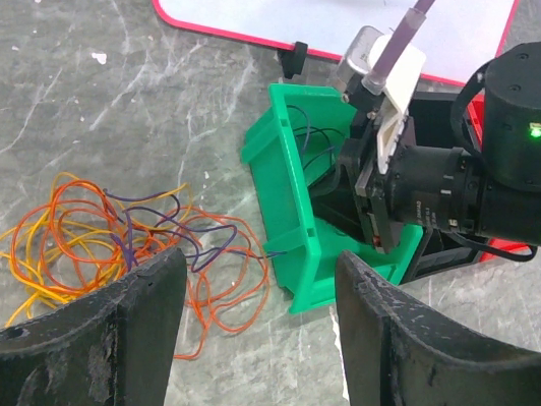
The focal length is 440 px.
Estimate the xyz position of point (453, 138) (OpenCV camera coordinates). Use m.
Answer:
(0.200, -0.070, 0.477)

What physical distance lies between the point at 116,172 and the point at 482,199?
0.271 metres

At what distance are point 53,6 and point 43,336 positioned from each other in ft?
1.254

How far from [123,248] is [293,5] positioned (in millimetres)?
284

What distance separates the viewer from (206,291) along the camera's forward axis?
360 millimetres

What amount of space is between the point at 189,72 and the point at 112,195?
0.144 metres

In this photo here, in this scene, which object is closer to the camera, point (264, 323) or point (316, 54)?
point (264, 323)

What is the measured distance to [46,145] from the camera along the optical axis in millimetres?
337

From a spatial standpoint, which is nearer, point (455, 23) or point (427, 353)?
point (427, 353)

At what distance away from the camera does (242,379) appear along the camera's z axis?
352 millimetres

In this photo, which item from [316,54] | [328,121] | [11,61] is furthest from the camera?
[316,54]

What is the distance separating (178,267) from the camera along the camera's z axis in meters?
0.136

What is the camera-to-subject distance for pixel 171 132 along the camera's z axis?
388 millimetres

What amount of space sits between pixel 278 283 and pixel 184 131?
0.158 meters

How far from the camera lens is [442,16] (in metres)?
0.494

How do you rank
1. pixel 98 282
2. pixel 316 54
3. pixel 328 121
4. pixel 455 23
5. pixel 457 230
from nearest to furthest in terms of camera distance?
pixel 457 230
pixel 98 282
pixel 328 121
pixel 316 54
pixel 455 23

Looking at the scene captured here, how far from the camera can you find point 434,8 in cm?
48.7

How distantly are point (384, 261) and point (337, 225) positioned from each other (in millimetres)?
72

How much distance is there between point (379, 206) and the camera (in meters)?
0.291

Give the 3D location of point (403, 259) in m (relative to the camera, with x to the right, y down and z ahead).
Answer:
(0.119, 0.051, 0.392)

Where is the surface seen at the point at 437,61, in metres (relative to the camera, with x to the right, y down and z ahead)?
(0.198, -0.167, 0.514)

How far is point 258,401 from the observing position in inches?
13.86
